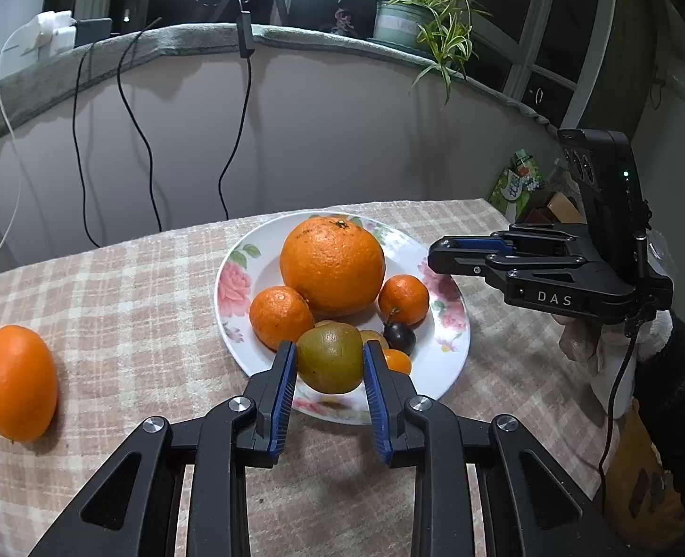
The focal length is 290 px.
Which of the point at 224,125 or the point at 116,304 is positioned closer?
the point at 116,304

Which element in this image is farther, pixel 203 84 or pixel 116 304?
pixel 203 84

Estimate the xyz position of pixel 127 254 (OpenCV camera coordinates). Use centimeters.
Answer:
(-19.5, -2.1, 20.9)

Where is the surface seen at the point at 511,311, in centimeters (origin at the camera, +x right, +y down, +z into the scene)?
(18.0, 3.5, 26.9)

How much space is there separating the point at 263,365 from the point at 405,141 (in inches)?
20.22

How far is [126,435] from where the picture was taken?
0.118m

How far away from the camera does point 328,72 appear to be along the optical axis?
13.94 inches

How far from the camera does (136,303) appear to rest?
0.182 m

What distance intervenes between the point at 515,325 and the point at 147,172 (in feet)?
1.681

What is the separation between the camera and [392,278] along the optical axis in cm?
21.1

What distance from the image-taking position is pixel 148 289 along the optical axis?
193mm

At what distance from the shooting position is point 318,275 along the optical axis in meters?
0.175

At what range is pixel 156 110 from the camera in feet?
0.917

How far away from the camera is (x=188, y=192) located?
1.305ft

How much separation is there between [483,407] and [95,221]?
555mm

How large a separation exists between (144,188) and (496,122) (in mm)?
768

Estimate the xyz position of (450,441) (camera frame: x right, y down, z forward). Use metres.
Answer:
(0.029, 0.042, 0.063)

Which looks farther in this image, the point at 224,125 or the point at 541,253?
the point at 224,125

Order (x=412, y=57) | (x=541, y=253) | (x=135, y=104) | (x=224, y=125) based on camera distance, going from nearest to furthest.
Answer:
(x=541, y=253) < (x=135, y=104) < (x=224, y=125) < (x=412, y=57)

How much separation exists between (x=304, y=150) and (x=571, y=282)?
430 millimetres

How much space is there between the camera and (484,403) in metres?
0.189

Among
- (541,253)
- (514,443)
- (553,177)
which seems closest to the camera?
(514,443)
